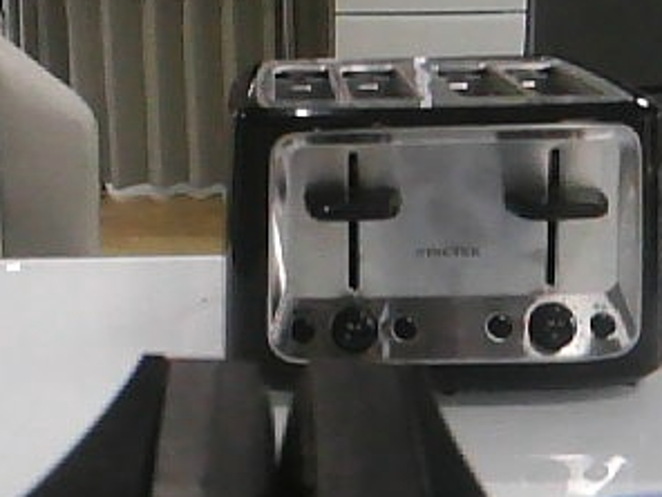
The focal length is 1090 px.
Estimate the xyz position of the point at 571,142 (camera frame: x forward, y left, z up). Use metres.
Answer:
(0.624, -0.136, 0.060)

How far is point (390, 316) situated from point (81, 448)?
0.550m

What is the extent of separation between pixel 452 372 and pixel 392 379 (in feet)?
1.780

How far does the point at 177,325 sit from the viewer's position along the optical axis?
786mm

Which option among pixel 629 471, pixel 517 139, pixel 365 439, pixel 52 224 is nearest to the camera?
pixel 365 439

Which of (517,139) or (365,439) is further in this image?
(517,139)

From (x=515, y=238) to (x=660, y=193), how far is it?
0.085m

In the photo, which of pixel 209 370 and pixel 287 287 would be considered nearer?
pixel 209 370

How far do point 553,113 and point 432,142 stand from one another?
0.070m

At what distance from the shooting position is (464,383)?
652 mm

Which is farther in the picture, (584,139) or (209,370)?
(584,139)

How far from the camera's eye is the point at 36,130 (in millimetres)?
1640

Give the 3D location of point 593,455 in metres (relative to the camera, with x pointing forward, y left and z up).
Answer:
(0.597, -0.139, -0.109)

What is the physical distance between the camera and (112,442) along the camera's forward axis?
98mm

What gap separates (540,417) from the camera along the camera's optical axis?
2.104 feet

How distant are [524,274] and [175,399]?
0.553 m

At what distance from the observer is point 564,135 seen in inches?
24.54

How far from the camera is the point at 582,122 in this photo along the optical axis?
62.2cm

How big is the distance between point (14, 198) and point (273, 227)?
1.133 metres

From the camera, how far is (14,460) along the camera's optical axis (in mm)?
589

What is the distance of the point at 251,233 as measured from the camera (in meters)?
0.632

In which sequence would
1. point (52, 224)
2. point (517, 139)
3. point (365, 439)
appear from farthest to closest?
point (52, 224)
point (517, 139)
point (365, 439)

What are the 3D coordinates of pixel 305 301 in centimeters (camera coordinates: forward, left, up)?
(64.3, 1.5, -3.1)
